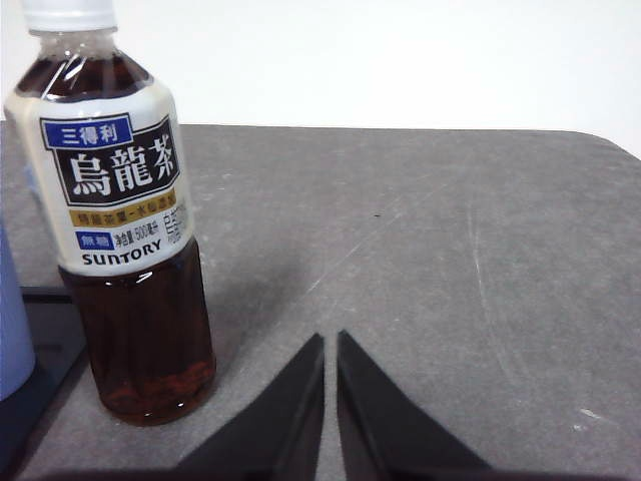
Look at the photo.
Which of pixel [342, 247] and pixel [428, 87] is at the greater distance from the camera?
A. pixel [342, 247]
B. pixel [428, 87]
B

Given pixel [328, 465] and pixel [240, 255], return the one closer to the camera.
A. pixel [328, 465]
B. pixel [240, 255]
A

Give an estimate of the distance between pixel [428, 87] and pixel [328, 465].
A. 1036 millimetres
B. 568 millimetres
B

